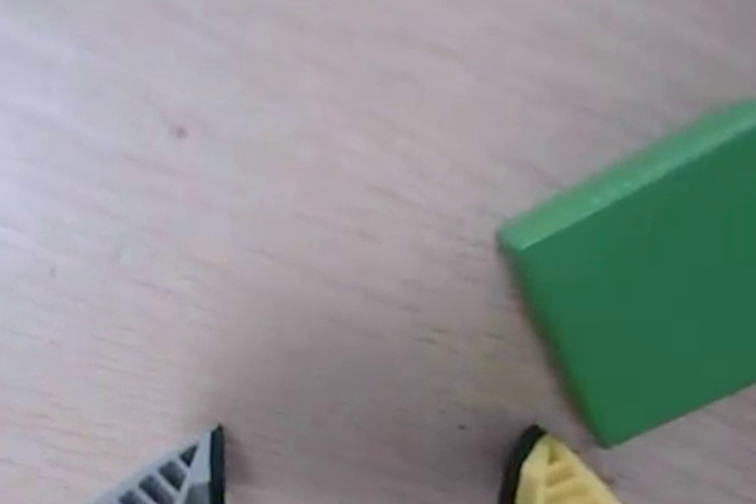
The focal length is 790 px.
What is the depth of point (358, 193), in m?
0.105
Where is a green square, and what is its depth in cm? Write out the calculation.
Pixel: (675, 276)
Edges: (632, 158), (739, 387)
Size in the image = √((739 - 632)² + (387 - 158)²) = 253 px
Actual size ≈ 3.5 cm
Depth = focal length · actual size / size in the image = 790 · 3.5 / 253 = 10.9 cm
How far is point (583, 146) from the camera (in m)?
0.103
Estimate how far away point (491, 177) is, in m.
0.105
